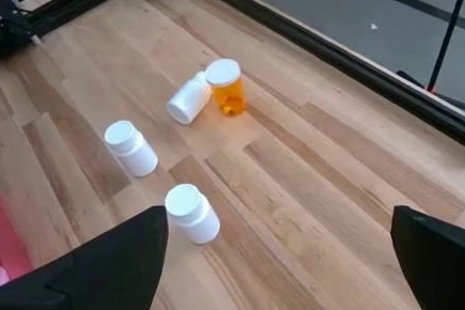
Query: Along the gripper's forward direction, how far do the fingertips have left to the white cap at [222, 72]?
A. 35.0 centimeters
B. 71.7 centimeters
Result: A. 35.0 centimeters
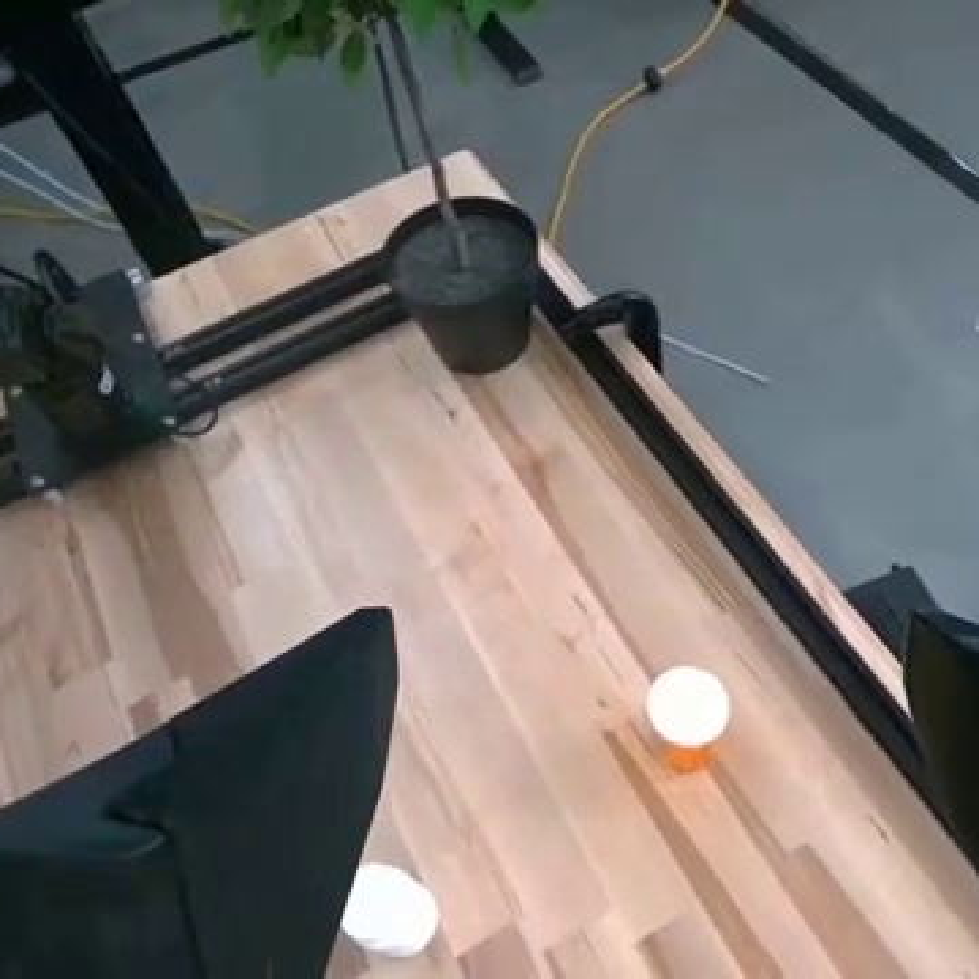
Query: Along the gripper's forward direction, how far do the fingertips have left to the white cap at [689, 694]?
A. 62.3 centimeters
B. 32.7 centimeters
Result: B. 32.7 centimeters
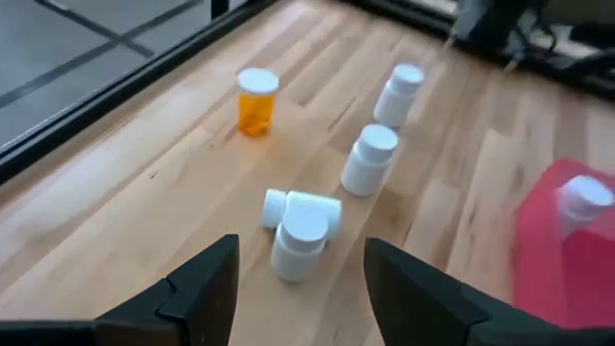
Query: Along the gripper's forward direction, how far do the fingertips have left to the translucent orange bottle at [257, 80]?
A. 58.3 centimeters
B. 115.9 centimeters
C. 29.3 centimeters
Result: C. 29.3 centimeters
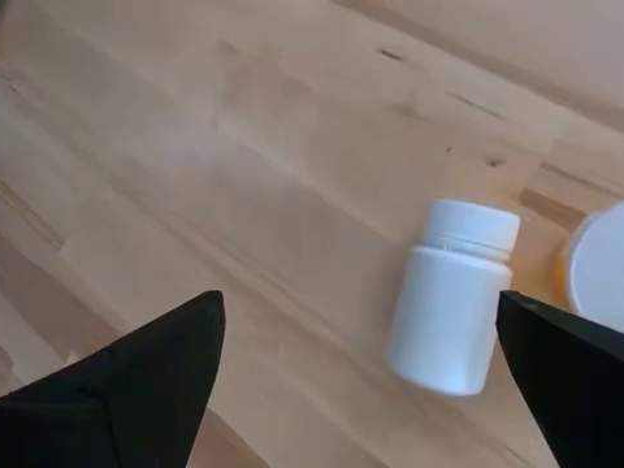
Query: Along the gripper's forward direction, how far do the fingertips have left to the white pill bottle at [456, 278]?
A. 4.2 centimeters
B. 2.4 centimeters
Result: A. 4.2 centimeters
